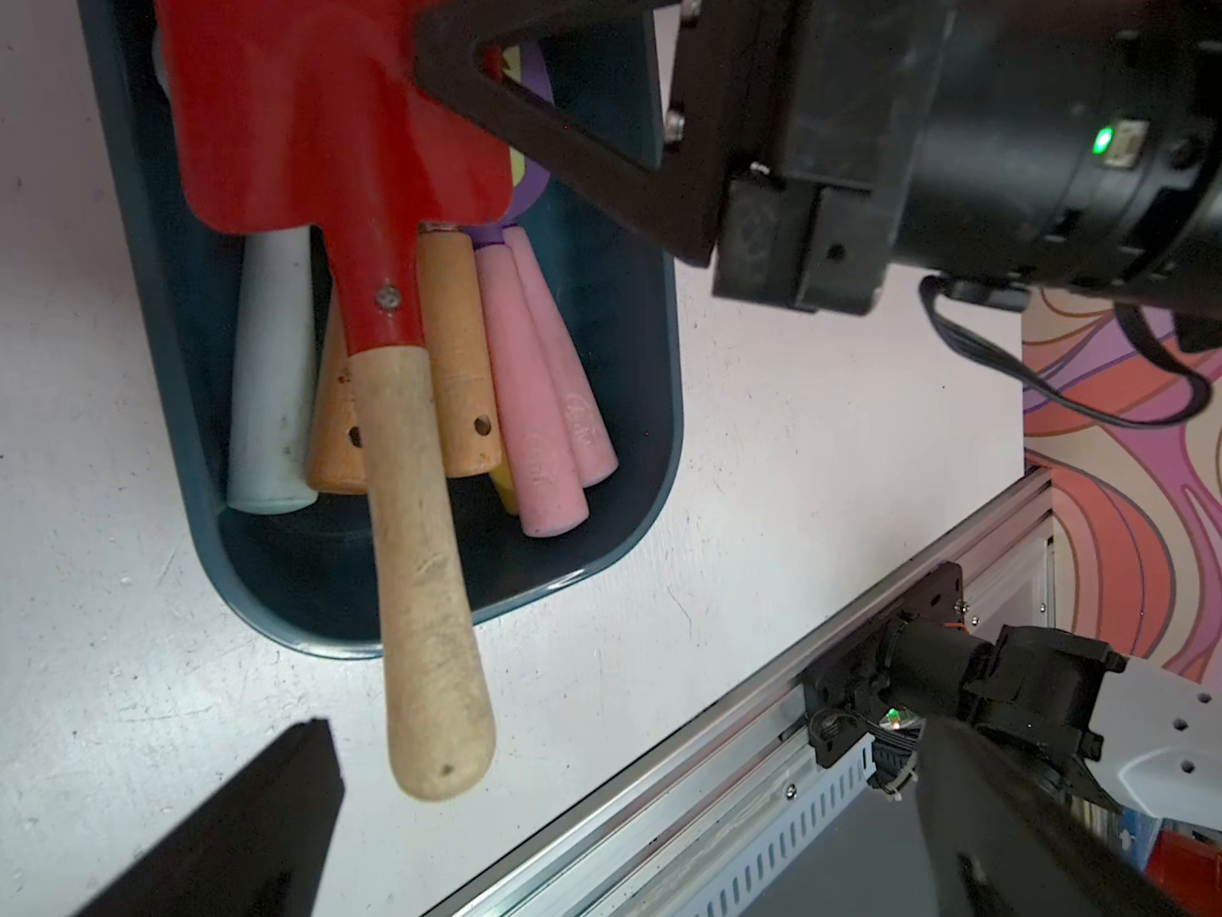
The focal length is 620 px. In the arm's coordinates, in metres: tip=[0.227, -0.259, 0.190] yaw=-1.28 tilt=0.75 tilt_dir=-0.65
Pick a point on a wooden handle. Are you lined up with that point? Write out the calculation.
Wooden handle: pixel (437, 698)
Where the gripper would land if it went straight down: (488, 650)
Error right in the picture ≈ -0.012 m
Error up in the picture ≈ -0.006 m
Picture right, in the arm's axes = (cos(yaw), sin(yaw)) = (cos(-1.28), sin(-1.28)) = (0.287, -0.958)
Picture up, in the arm's axes = (-sin(yaw), cos(yaw)) = (0.958, 0.287)
Move = error right × picture right + error up × picture up = -0.012 × (0.287, -0.958) + (-0.006) × (0.958, 0.287) = (-0.009, 0.010) m
Goal = tip + move = (0.227, -0.259) + (-0.009, 0.010) = (0.218, -0.249) m
Distance to move = √((-0.009)² + 0.010²) = 0.013 m
Lined up (within 0.02 m)? 0.013 < 0.02, so yes
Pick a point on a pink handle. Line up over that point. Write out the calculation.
Pink handle: pixel (536, 439)
Where the gripper would land if it went straight down: (488, 650)
Error right in the picture ≈ 0.053 m
Error up in the picture ≈ 0.033 m
Picture right, in the arm's axes = (cos(yaw), sin(yaw)) = (cos(-1.28), sin(-1.28)) = (0.287, -0.958)
Picture up, in the arm's axes = (-sin(yaw), cos(yaw)) = (0.958, 0.287)
Move = error right × picture right + error up × picture up = 0.053 × (0.287, -0.958) + 0.033 × (0.958, 0.287) = (0.047, -0.041) m
Goal = tip + move = (0.227, -0.259) + (0.047, -0.041) = (0.274, -0.300) m
Distance to move = √(0.047² + (-0.041)²) = 0.062 m
Lined up already (within 0.02 m)? 0.062 ≥ 0.02, so no
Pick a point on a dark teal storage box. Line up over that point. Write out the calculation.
Dark teal storage box: pixel (258, 566)
Where the gripper would land if it went straight down: (488, 650)
Error right in the picture ≈ -0.034 m
Error up in the picture ≈ 0.004 m
Picture right, in the arm's axes = (cos(yaw), sin(yaw)) = (cos(-1.28), sin(-1.28)) = (0.287, -0.958)
Picture up, in the arm's axes = (-sin(yaw), cos(yaw)) = (0.958, 0.287)
Move = error right × picture right + error up × picture up = -0.034 × (0.287, -0.958) + 0.004 × (0.958, 0.287) = (-0.006, 0.034) m
Goal = tip + move = (0.227, -0.259) + (-0.006, 0.034) = (0.221, -0.225) m
Distance to move = √((-0.006)² + 0.034²) = 0.035 m
Lined up already (within 0.02 m)? 0.035 ≥ 0.02, so no
